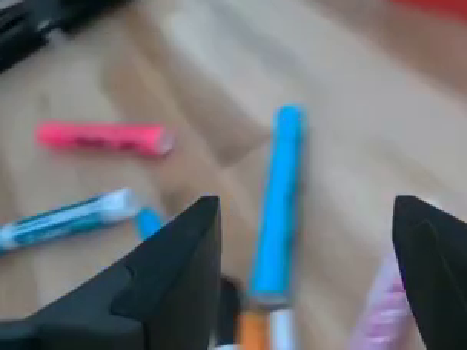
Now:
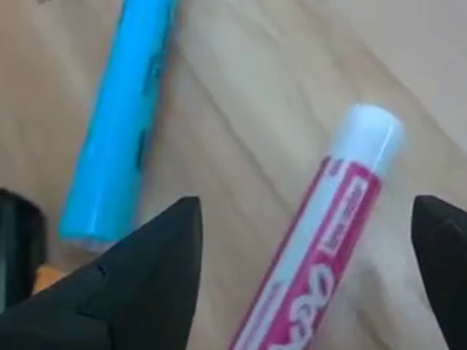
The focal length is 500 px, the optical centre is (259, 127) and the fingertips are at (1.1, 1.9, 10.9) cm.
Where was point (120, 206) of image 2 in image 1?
[280, 269]
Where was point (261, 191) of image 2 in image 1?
[361, 259]
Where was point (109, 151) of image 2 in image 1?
[272, 242]
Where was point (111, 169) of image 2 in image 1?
[274, 249]
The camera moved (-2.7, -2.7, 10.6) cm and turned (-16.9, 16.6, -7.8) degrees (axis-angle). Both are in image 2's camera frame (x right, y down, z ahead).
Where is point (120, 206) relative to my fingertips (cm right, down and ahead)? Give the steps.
In image 1: (280, 269)
Lens distortion: small
With the camera's turn undone = (280, 269) rotated by (16.9, -16.6, 7.8) degrees = (124, 111)
Parallax in y = 111 - 206 = -95 px
Pixels from centre = 111 - 127 = -16 px
Depth = (focal length · move down - pixels from centre · move ahead) / parallax = (500 · (-2.7) - (-16) · 10.6) / (-95) = (-1350 - (-169.6)) / (-95) = -1180.4 / (-95) = 12.4 cm
Right of the camera = (x - centre x) · depth / focal length = (120 - 259) · 12.4 / 500 = -3.4 cm
Down from the camera = (y - centre y) · depth / focal length = (206 - 127) · 12.4 / 500 = 2.0 cm
Offset = (right, down, depth) - fingertips = (-3.4, 2.0, 12.4) - (1.1, 1.9, 10.9) = (-4.5, 0.1, 1.5) cm
Is that point where the fingertips would close? maybe
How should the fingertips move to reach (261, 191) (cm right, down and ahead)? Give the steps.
In image 1: (361, 259)
Lens distortion: small
With the camera's turn undone = (361, 259) rotated by (16.9, -16.6, 7.8) degrees = (205, 110)
Parallax in y = 110 - 191 = -81 px
Pixels from centre = 110 - 127 = -17 px
Depth = (focal length · move down - pixels from centre · move ahead) / parallax = (500 · (-2.7) - (-17) · 10.6) / (-81) = (-1350 - (-180.2)) / (-81) = -1169.8 / (-81) = 14.4 cm
Right of the camera = (x - centre x) · depth / focal length = (261 - 259) · 14.4 / 500 = 0.1 cm
Down from the camera = (y - centre y) · depth / focal length = (191 - 127) · 14.4 / 500 = 1.8 cm
Offset = (right, down, depth) - fingertips = (0.1, 1.8, 14.4) - (1.1, 1.9, 10.9) = (-1.0, -0.1, 3.5) cm
Is that point where the fingertips would close? no
